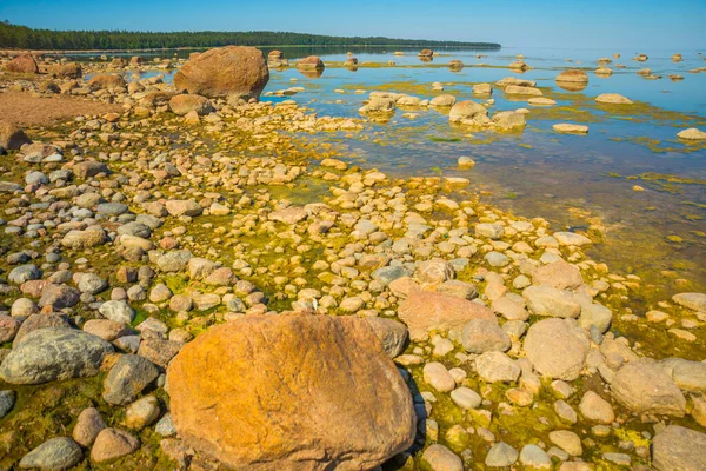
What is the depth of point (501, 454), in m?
2.933
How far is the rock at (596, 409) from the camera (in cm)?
331.1
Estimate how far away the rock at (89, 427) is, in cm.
287.7
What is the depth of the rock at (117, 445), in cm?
277.3
